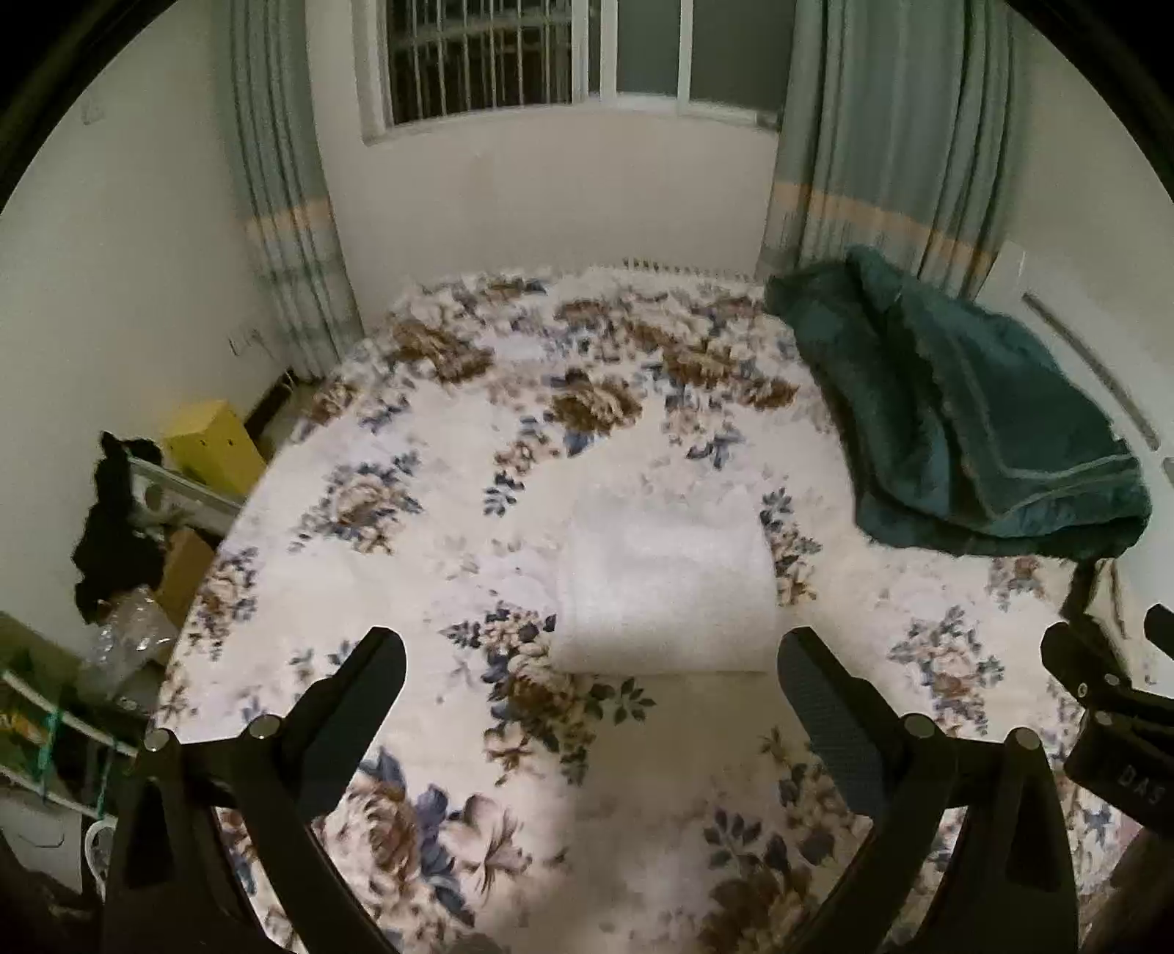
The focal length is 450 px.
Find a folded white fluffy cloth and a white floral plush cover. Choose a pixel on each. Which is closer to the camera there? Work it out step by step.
Folded white fluffy cloth: at (664, 587), depth ≈ 54.5 cm
White floral plush cover: at (411, 514), depth ≈ 61.1 cm
Compare the depths: 54.5 < 61.1
Closer to the camera: folded white fluffy cloth
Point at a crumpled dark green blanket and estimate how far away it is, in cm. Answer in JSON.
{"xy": [954, 418], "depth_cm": 45.2}
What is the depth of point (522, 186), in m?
1.16
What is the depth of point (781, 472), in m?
0.67
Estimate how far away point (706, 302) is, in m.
1.00
